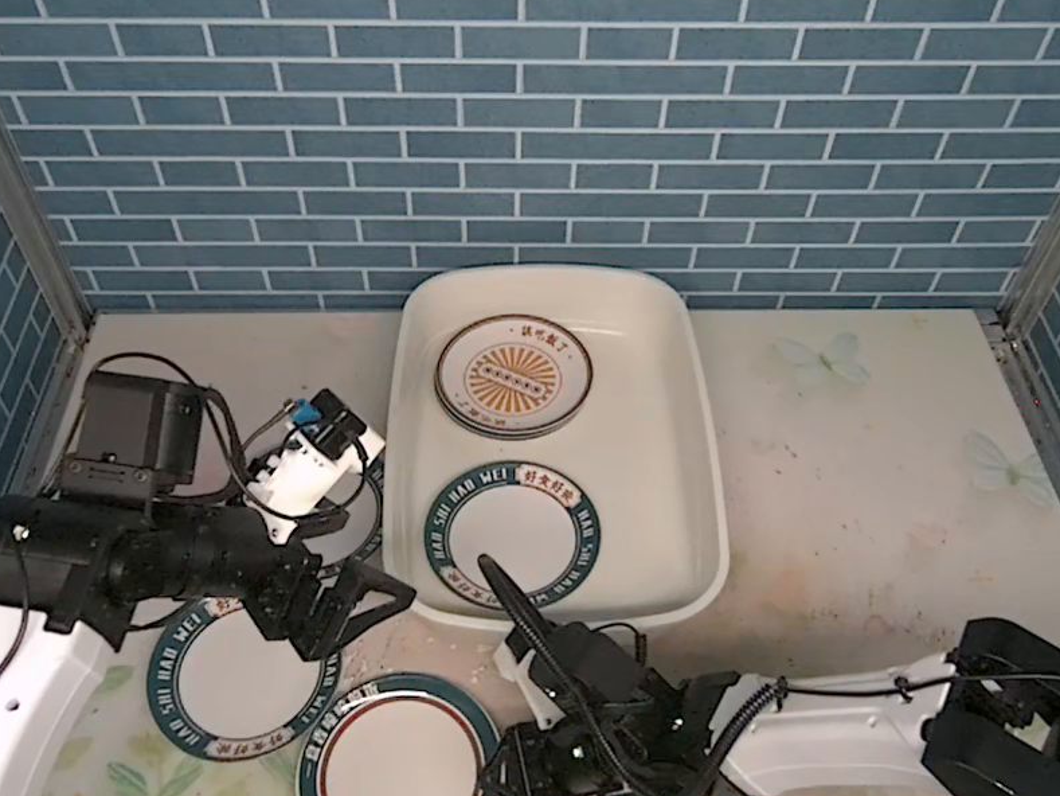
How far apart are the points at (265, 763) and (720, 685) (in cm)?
43.6
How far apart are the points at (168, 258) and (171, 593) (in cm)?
72.9
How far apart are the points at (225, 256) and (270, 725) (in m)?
0.581
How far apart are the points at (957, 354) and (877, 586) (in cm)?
37.6
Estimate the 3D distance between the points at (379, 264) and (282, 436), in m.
0.651
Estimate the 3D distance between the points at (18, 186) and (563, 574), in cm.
73.4
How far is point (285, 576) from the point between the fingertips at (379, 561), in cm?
10.5
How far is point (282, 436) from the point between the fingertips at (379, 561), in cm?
14.3
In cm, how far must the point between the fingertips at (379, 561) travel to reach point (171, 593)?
16.0
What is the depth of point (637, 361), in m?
1.179
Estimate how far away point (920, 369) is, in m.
1.209
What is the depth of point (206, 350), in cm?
123.6
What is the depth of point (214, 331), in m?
1.233
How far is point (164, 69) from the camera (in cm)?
101.3
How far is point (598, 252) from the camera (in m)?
1.196
